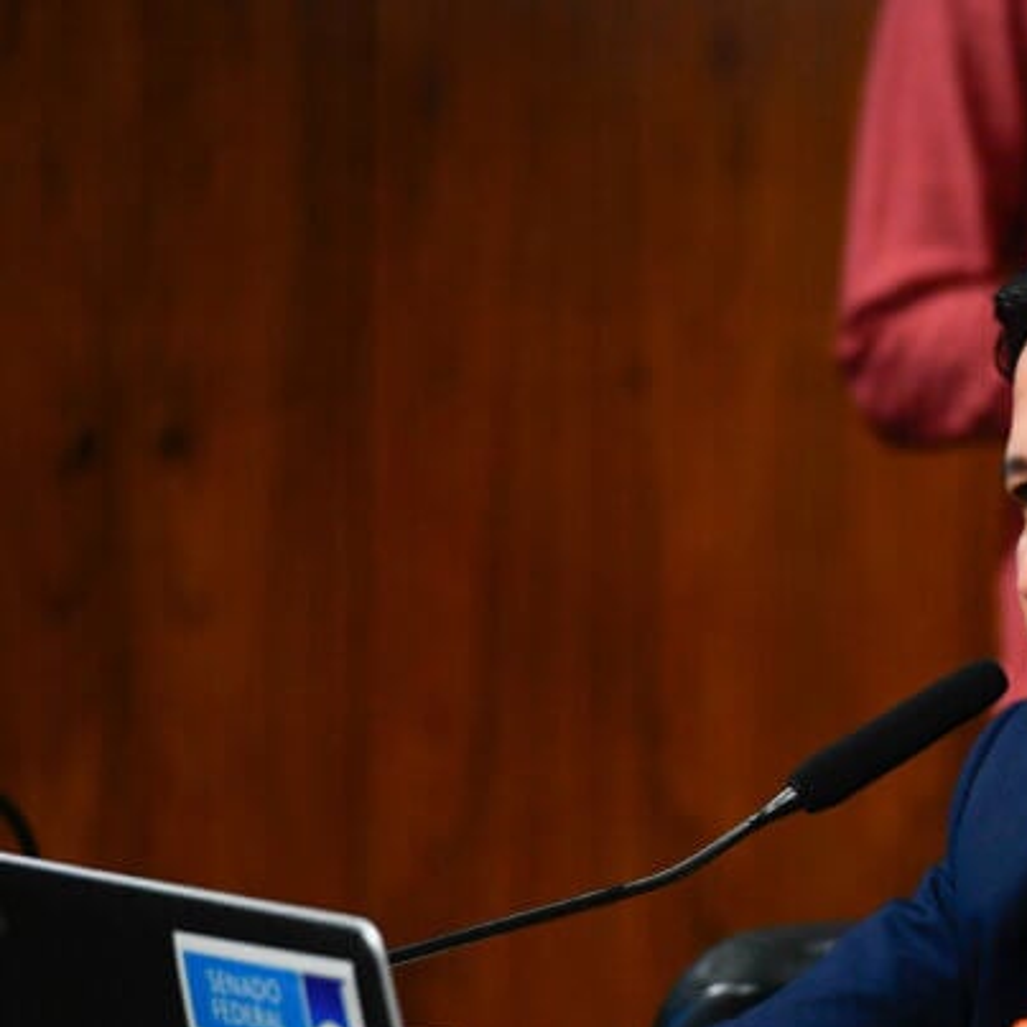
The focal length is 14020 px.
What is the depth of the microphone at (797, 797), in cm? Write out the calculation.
Edges: (397, 969), (1000, 665)
Actual size across the line of sight ≈ 30.6 cm
Size in pixels = √((1000 − 397)² + (969 − 665)²) = 675 px
Depth = focal length × actual size / size in pixels = 14020 × 30.6 / 675 = 635.6 cm
